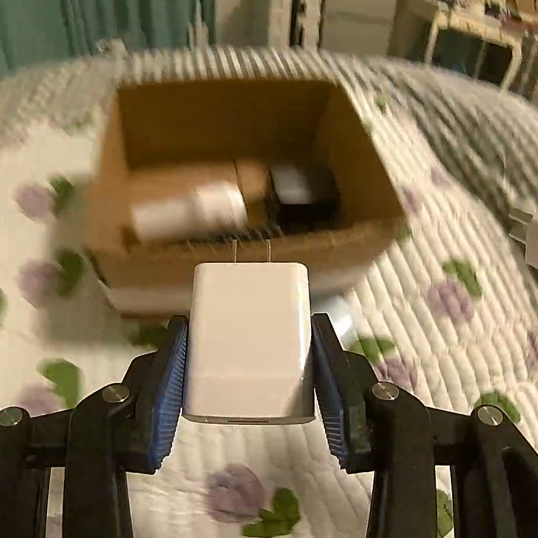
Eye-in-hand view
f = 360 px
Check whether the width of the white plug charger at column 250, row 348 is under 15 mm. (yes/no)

no

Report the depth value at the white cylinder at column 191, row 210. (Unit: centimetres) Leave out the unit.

31.0

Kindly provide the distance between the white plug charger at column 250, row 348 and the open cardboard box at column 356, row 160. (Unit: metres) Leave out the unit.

0.249

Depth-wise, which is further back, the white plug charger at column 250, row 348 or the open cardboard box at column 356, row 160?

open cardboard box

